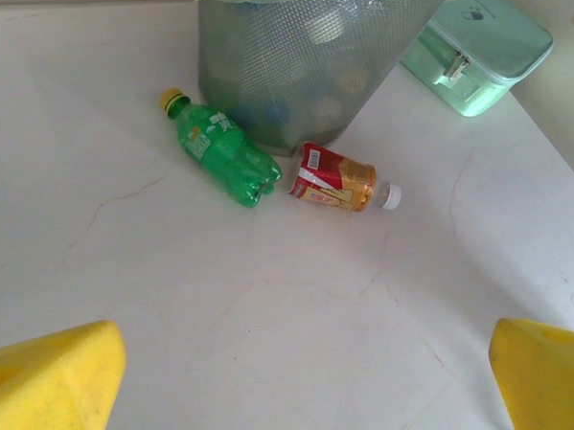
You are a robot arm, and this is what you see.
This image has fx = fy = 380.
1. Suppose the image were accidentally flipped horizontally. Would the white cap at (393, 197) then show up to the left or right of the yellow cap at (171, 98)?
left
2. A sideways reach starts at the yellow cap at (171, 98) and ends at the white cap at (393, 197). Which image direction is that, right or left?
right
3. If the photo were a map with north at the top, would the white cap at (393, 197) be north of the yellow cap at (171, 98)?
no
